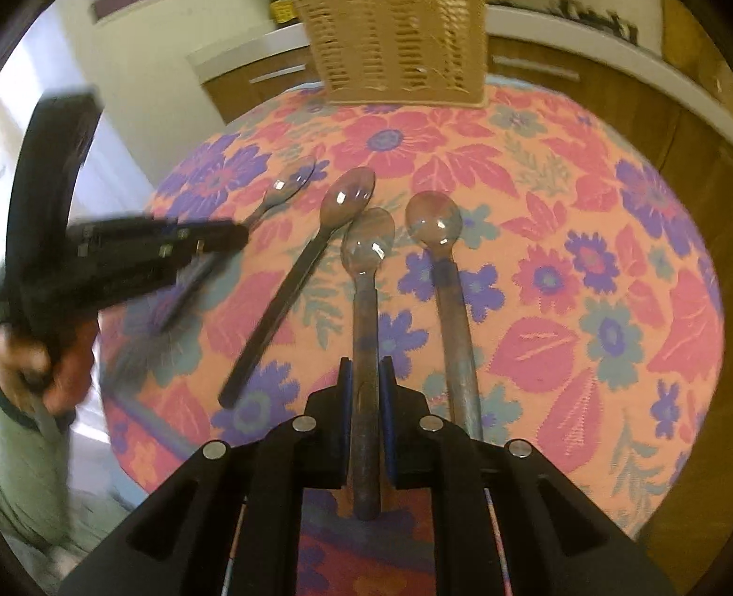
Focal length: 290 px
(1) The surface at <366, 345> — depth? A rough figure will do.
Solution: 13 cm.
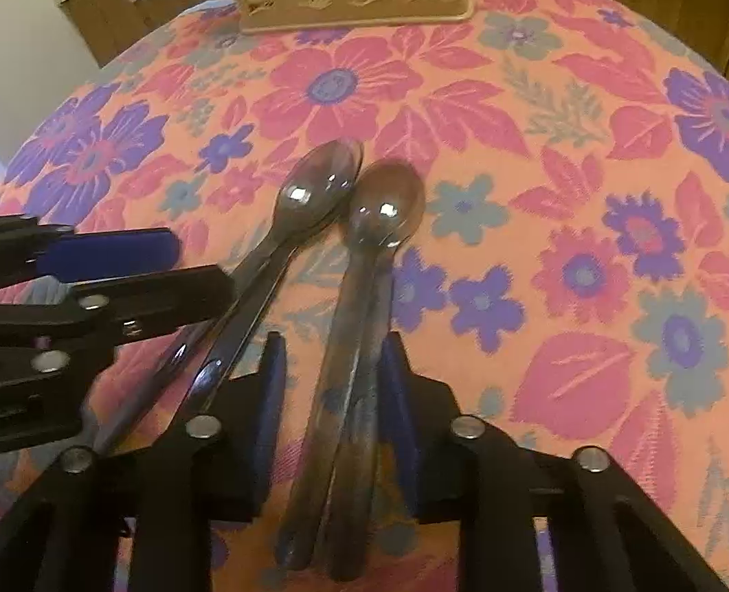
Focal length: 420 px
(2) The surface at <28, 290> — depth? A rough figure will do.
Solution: 19 cm.
